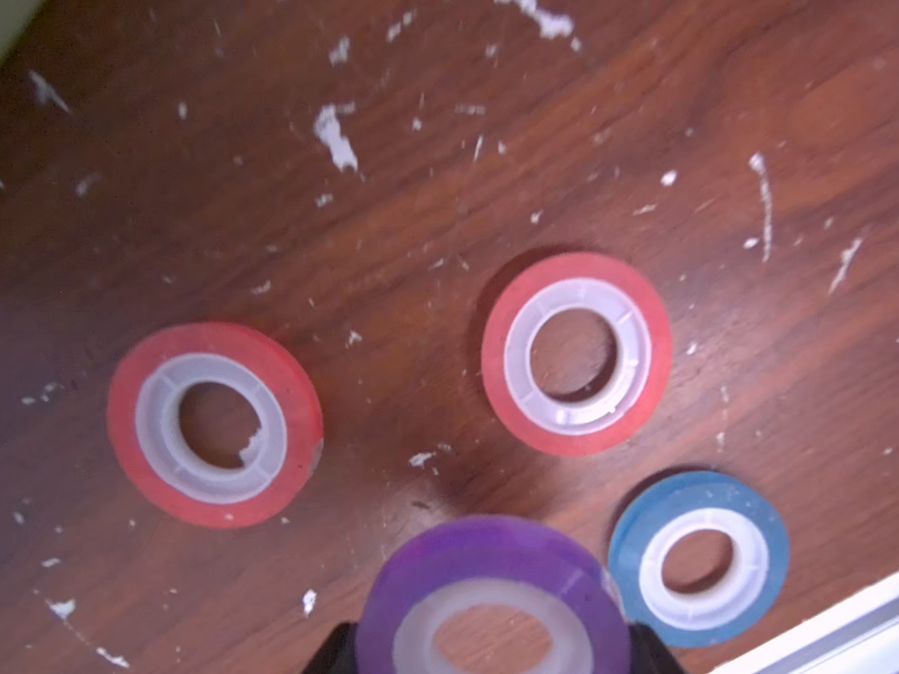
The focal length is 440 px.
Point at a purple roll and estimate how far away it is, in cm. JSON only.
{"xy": [486, 560], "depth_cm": 7.7}
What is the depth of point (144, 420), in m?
0.12
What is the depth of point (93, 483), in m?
0.13
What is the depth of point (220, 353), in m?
0.11
